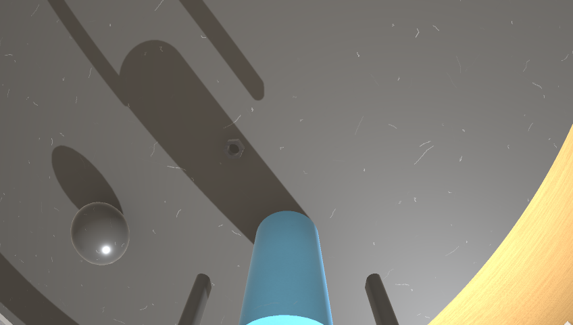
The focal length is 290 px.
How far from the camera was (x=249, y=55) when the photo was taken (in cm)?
14.1

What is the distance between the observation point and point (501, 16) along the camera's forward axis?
128mm

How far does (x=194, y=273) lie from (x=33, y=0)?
0.755 ft

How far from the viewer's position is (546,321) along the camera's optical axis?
133.4 cm

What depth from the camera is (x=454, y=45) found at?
0.445 ft

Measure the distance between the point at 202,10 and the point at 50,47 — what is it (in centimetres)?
11.3

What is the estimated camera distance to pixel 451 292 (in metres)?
0.188

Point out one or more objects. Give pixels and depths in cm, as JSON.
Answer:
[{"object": "ball", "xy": [100, 233], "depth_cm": 13.6}, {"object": "nut", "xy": [230, 153], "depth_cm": 15.3}, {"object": "cylinder", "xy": [286, 274], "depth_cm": 11.0}]

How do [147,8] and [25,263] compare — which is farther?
[25,263]

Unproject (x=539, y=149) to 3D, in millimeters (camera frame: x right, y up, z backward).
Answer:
(184, 9, -153)

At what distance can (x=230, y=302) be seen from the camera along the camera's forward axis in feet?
0.619

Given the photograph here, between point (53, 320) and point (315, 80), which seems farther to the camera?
point (53, 320)

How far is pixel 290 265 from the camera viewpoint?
0.382 feet

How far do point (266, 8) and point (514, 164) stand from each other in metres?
0.188

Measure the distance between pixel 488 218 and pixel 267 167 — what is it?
0.160 m

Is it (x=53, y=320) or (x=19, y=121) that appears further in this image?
(x=53, y=320)

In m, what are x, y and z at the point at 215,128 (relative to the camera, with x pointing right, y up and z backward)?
(-0.038, 0.018, -0.152)

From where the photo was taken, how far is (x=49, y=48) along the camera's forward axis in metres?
0.136
